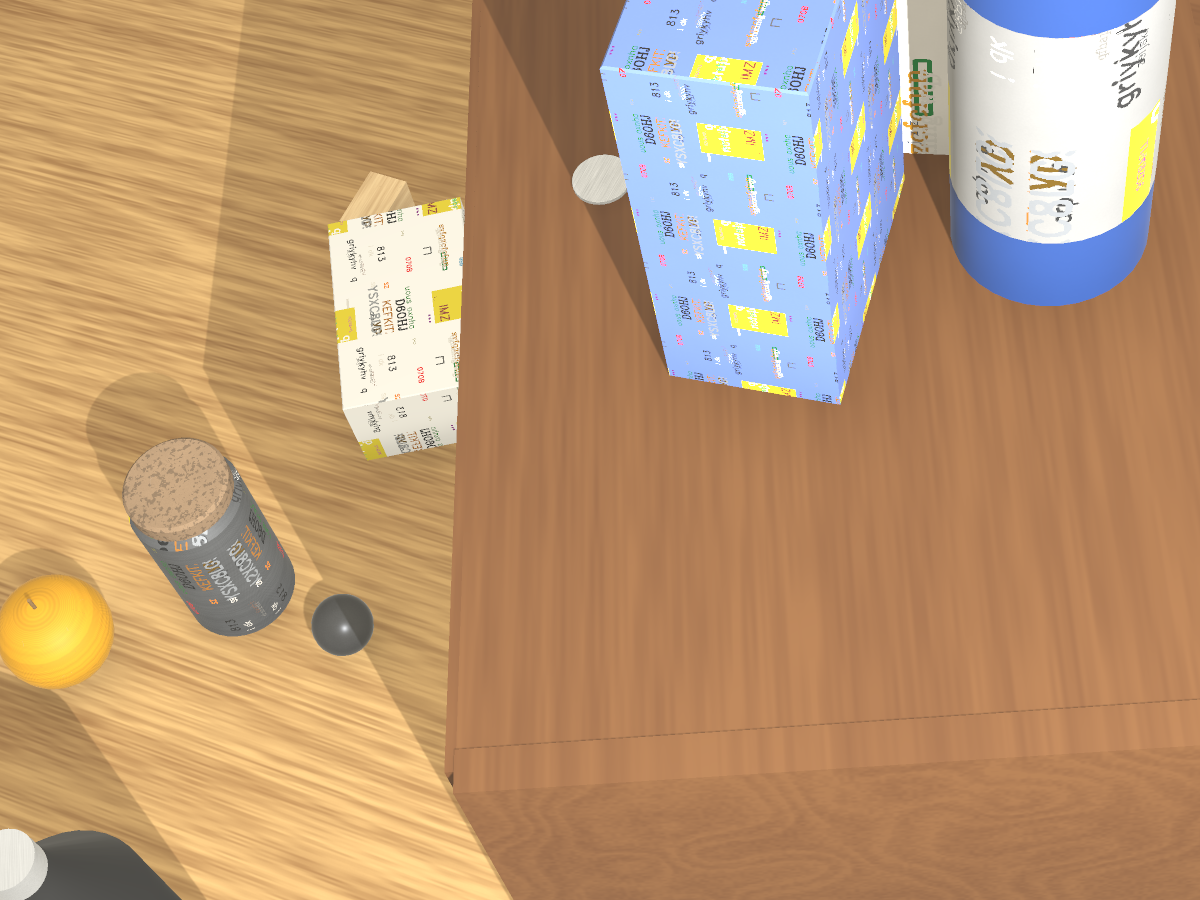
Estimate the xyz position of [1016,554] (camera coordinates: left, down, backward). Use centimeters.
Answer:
(-14.9, 3.7, -73.7)

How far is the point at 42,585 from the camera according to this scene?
1.316m

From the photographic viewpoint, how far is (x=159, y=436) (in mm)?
1443

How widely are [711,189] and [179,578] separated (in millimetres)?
684

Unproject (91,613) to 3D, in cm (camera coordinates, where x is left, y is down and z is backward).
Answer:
(32.4, 10.4, -131.4)

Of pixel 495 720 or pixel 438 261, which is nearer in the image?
pixel 495 720

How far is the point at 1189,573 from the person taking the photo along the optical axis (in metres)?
0.723

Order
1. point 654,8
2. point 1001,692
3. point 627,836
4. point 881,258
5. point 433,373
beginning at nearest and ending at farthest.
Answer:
point 654,8, point 1001,692, point 627,836, point 881,258, point 433,373

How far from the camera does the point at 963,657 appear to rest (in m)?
0.719

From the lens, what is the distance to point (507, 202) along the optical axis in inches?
33.71

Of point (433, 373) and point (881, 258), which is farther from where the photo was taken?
point (433, 373)

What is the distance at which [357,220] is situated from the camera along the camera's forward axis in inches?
56.33

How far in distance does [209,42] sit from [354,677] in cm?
58.4

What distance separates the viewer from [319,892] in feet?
4.098

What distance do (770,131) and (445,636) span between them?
0.727 metres

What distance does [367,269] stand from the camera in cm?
140.7

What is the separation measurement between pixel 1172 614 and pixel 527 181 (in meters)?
0.319
